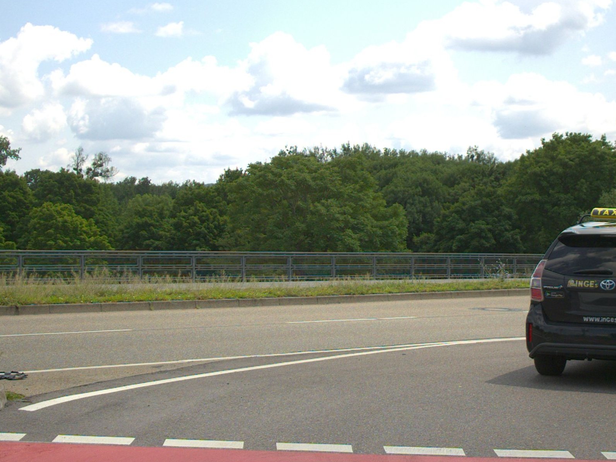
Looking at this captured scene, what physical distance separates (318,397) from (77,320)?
355 inches

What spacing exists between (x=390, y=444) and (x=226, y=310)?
540 inches

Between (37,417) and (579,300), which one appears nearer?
(37,417)

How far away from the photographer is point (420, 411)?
416 inches

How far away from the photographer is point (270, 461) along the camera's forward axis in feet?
27.2

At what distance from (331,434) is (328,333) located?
28.5 ft

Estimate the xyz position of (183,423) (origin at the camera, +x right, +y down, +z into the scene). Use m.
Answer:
(-0.90, 1.38, 9.63)

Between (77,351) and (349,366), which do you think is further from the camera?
(77,351)

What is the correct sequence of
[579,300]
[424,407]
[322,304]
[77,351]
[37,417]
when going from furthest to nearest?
[322,304]
[77,351]
[579,300]
[424,407]
[37,417]

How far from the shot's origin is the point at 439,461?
855cm

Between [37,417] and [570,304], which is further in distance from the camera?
[570,304]

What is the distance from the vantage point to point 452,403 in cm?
1116

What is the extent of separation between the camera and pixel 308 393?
37.6ft

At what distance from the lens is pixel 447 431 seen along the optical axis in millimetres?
9670

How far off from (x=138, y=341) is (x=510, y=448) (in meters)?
7.74

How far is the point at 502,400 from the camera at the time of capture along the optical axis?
11.5 metres

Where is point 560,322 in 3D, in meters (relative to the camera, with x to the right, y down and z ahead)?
(2.29, 0.83, 12.06)

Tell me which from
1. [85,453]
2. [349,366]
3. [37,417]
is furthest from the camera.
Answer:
[349,366]

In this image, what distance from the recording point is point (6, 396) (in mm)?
9721

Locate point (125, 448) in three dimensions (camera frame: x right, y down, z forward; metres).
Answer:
(-1.21, 1.44, 8.88)

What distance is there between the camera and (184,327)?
18375 millimetres

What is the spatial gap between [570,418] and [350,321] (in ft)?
33.0

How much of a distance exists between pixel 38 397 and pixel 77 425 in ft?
4.20
